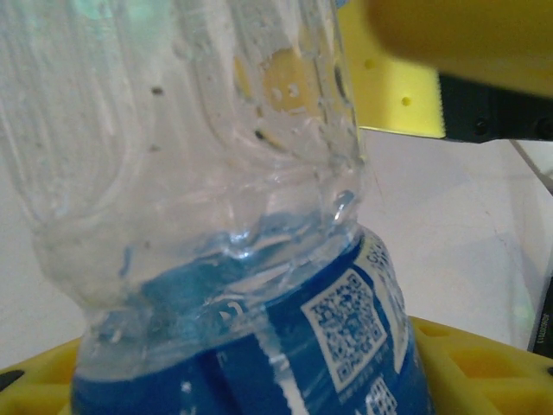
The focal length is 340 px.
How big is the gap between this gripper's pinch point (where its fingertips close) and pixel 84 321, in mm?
132

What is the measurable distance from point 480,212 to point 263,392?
435 mm

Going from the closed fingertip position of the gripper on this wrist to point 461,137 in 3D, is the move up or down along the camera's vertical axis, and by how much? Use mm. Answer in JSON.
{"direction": "up", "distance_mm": 61}

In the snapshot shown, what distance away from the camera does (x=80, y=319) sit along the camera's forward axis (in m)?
0.175

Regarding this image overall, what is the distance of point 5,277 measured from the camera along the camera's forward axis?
0.166 meters

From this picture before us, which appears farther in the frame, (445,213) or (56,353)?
(445,213)

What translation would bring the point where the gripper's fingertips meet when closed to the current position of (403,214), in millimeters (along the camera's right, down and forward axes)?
(120, -27, 235)

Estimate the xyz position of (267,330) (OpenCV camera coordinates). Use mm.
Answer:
(-1, 14, 38)

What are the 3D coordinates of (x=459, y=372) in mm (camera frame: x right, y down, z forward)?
(34, 31, 62)

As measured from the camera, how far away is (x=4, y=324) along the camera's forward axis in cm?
16.0

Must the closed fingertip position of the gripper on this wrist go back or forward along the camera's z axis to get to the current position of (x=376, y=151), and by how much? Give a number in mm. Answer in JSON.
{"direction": "forward", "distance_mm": 251}

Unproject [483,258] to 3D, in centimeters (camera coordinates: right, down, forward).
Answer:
(22.4, 5.6, 36.5)

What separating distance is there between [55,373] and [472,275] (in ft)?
1.221

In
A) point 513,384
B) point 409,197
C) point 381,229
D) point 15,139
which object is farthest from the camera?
point 409,197

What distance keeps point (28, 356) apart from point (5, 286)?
36 mm

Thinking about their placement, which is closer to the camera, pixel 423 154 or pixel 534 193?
pixel 423 154

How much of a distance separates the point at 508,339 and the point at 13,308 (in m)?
0.407

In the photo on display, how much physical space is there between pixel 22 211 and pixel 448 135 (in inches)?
8.20

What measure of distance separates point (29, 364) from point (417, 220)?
0.329 m

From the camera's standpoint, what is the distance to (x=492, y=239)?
1.274 ft

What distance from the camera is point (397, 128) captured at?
118 millimetres

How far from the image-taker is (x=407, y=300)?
290mm

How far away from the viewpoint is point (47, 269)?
174 mm

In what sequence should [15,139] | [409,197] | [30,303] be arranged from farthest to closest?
1. [409,197]
2. [15,139]
3. [30,303]

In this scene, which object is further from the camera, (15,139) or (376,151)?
(376,151)

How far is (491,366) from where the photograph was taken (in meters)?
0.070

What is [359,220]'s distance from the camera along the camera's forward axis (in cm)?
29.7
